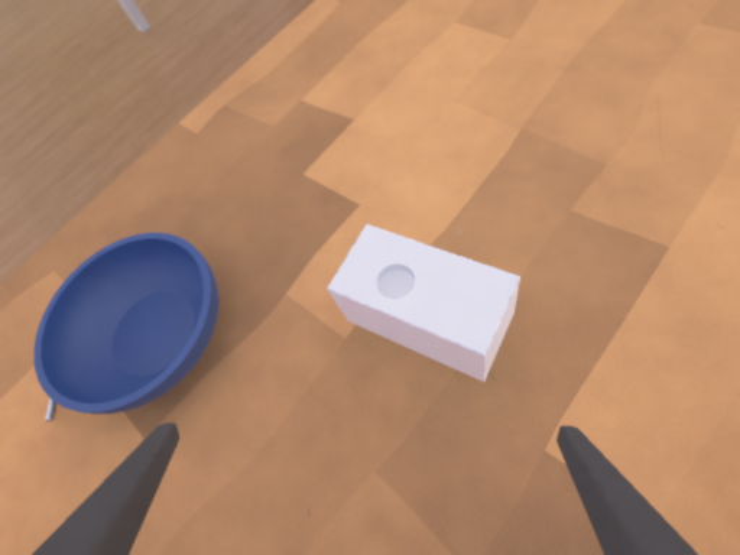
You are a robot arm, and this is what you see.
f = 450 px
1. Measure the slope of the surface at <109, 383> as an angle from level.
32°.
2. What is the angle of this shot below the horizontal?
60°.
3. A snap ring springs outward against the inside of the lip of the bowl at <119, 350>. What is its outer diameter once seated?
3.3 inches.
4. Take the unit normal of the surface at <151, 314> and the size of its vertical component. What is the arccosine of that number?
0°.
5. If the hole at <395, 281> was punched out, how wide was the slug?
0.6 inches.
